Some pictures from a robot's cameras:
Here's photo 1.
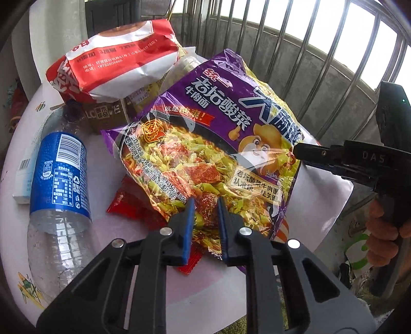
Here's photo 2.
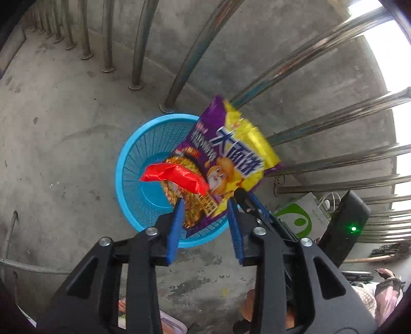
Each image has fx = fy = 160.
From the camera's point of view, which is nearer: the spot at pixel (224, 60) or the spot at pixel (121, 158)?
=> spot at pixel (121, 158)
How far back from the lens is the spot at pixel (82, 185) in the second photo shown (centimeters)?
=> 37.4
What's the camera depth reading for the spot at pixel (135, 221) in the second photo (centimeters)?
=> 24.5
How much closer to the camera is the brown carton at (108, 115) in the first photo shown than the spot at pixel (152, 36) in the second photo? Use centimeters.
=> 24.3
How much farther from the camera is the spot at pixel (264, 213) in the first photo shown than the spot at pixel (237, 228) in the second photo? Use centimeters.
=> 3.6
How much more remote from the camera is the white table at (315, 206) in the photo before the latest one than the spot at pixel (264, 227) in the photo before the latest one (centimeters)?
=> 3.5
